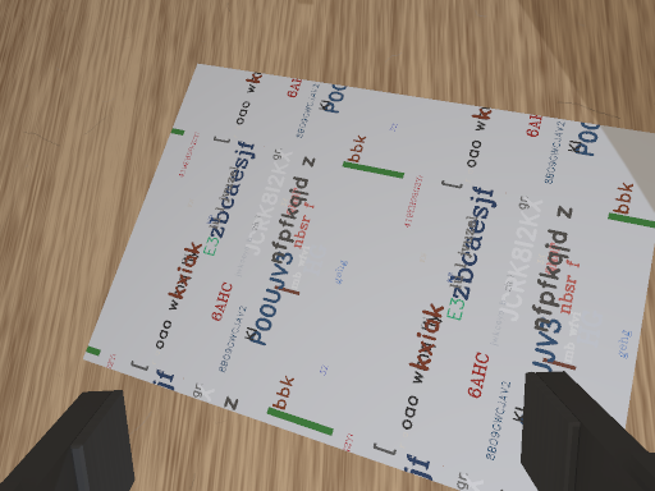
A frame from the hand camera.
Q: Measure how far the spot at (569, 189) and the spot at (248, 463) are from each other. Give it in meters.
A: It's about 0.231 metres.
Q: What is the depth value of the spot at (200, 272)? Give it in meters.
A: Roughly 0.312 metres from the viewpoint.
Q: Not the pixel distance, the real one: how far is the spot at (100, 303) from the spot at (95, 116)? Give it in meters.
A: ~0.136 metres
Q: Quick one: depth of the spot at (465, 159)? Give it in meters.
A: Somewhere near 0.298 metres.
